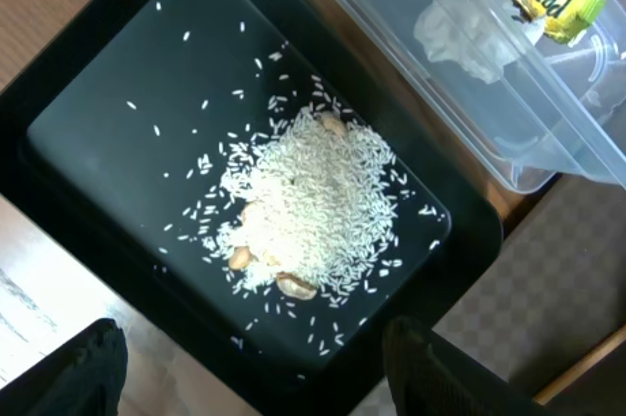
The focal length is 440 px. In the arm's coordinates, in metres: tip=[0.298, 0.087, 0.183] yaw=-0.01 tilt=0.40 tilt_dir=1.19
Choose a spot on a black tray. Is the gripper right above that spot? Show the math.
Black tray: pixel (71, 152)
Going straight down, the gripper lands at: (204, 211)
Gap right in the image ≈ -0.081 m
Gap up in the image ≈ 0.037 m
Image right, in the arm's axes = (cos(yaw), sin(yaw)) = (cos(-0.01), sin(-0.01)) = (1.000, -0.010)
Image up, in the arm's axes = (-sin(yaw), cos(yaw)) = (0.010, 1.000)
Move = gap right · image right + gap up · image up = -0.081 · (1.000, -0.010) + 0.037 · (0.010, 1.000) = (-0.081, 0.038) m
Goal = tip + move = (0.298, 0.087) + (-0.081, 0.038) = (0.217, 0.125) m
Length of the move = √((-0.081)² + 0.038²) = 0.089 m
Lined up (within 0.02 m)? 0.089 ≥ 0.02, so no
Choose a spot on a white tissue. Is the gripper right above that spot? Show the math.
White tissue: pixel (460, 37)
Going straight down, the gripper lands at: (204, 211)
Gap right in the image ≈ 0.133 m
Gap up in the image ≈ 0.102 m
Image right, in the arm's axes = (cos(yaw), sin(yaw)) = (cos(-0.01), sin(-0.01)) = (1.000, -0.010)
Image up, in the arm's axes = (-sin(yaw), cos(yaw)) = (0.010, 1.000)
Move = gap right · image right + gap up · image up = 0.133 · (1.000, -0.010) + 0.102 · (0.010, 1.000) = (0.134, 0.101) m
Goal = tip + move = (0.298, 0.087) + (0.134, 0.101) = (0.432, 0.188) m
Length of the move = √(0.134² + 0.101²) = 0.168 m
Lined up (within 0.02 m)? 0.168 ≥ 0.02, so no
